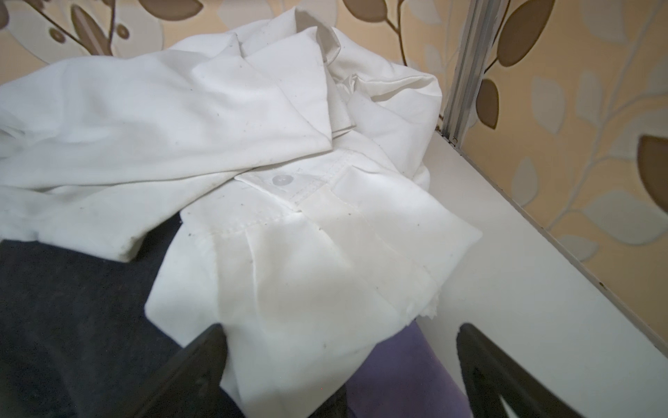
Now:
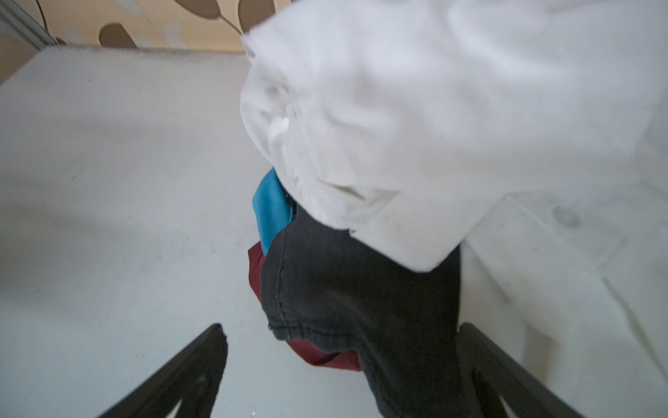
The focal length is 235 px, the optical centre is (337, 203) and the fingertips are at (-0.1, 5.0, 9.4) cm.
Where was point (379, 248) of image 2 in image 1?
[66, 243]
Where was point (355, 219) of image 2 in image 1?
[40, 220]
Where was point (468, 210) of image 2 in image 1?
[186, 190]
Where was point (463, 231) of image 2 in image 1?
[174, 205]
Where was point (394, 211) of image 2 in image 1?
[94, 202]
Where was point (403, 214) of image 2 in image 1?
[105, 202]
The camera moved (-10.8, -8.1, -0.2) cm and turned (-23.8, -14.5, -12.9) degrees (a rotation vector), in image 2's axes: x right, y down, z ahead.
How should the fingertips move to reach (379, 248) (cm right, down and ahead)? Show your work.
Match in image 1: (66, 243)
Lens distortion: small
Without the rotation = (66, 243) rotated by (23.8, 14.5, 12.9) degrees = (172, 99)
Parallax in x = 172 - 379 = -207 px
Pixels from centre = 172 - 337 = -165 px
Depth = (focal length × move right - pixels from centre × move ahead) / parallax = (235 × (-10.8) - (-165) × (-0.2)) / (-207) = (-2538 - 33) / (-207) = -2571 / (-207) = 12.4 cm
Right of the camera ≈ 2.2 cm
Down from the camera ≈ 2.2 cm
From the fingertips = (right, down, depth) - fingertips = (2.2, 2.2, 12.4) - (-0.1, 5.0, 9.4) = (2.3, -2.8, 3.0) cm
If I closed now, would that point be between the fingertips? no
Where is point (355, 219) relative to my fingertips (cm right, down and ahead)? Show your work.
Match in image 1: (40, 220)
Lens distortion: small
Without the rotation = (40, 220) rotated by (23.8, 14.5, 12.9) degrees = (151, 74)
Parallax in x = 151 - 355 = -204 px
Pixels from centre = 151 - 337 = -186 px
Depth = (focal length × move right - pixels from centre × move ahead) / parallax = (235 × (-10.8) - (-186) × (-0.2)) / (-204) = (-2538 - 37.2) / (-204) = -2575.2 / (-204) = 12.6 cm
Right of the camera = (x - centre x) × depth / focal length = (355 - 337) × 12.6 / 235 = 1.0 cm
Down from the camera = (y - centre y) × depth / focal length = (219 - 203) × 12.6 / 235 = 0.9 cm
From the fingertips = (right, down, depth) - fingertips = (1.0, 0.9, 12.6) - (-0.1, 5.0, 9.4) = (1.1, -4.1, 3.2) cm
If I closed now, would that point be between the fingertips? no
